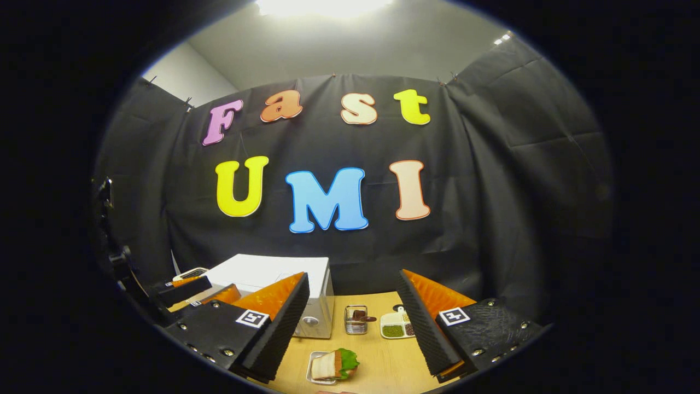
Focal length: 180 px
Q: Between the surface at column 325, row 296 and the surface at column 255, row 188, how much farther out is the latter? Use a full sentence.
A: The camera's distance to the surface at column 255, row 188 is greater than its distance to the surface at column 325, row 296 by 11in.
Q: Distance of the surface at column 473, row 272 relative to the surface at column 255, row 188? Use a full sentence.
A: The surface at column 255, row 188 and the surface at column 473, row 272 are 45in apart.
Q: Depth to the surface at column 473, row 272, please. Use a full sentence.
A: Relative to the camera, the surface at column 473, row 272 sits at a depth of 25in.
